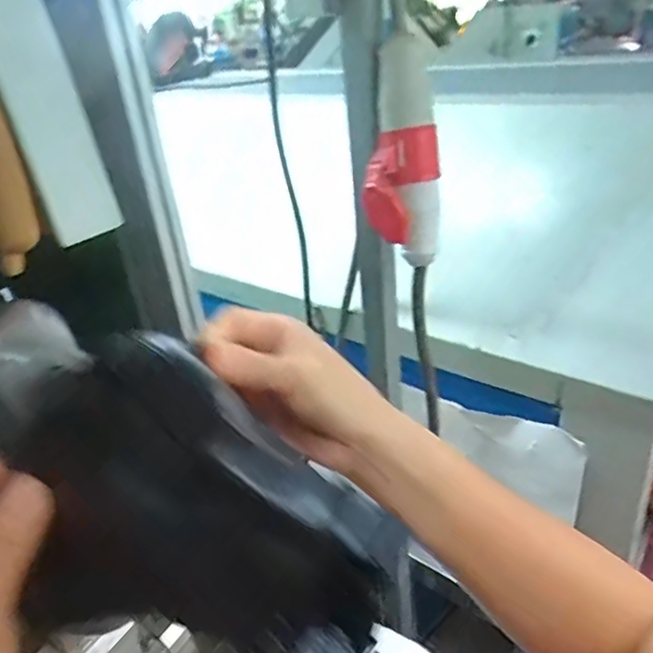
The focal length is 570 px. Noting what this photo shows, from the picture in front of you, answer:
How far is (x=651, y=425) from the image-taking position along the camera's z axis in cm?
62.3

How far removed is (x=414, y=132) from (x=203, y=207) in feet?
1.57

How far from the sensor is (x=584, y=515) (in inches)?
27.31

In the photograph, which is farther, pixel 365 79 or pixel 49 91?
pixel 365 79

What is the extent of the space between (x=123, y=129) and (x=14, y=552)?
13.56 inches

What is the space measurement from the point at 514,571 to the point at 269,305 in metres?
0.65

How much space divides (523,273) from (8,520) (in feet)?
4.35

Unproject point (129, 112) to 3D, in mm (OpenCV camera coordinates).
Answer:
(-155, -169, 447)

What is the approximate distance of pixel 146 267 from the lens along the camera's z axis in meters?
0.54

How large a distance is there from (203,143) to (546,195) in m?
0.65

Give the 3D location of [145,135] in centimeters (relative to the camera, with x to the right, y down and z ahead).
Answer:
(-14.9, -15.7, 46.7)

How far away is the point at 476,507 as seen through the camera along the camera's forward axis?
336 millimetres

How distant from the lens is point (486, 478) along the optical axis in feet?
1.12

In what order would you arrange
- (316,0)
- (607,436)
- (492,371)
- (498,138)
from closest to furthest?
(316,0) → (607,436) → (492,371) → (498,138)

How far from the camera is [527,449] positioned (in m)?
0.73

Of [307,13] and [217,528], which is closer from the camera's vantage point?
[307,13]

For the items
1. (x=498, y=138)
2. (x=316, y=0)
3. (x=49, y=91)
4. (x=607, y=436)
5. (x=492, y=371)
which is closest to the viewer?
(x=49, y=91)

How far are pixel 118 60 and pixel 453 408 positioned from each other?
566mm

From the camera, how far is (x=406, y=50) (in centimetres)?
48.1

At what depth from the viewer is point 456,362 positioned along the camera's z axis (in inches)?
30.08

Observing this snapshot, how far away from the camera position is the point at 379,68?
0.50 metres

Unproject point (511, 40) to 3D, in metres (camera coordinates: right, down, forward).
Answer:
(0.794, -1.230, 2.435)
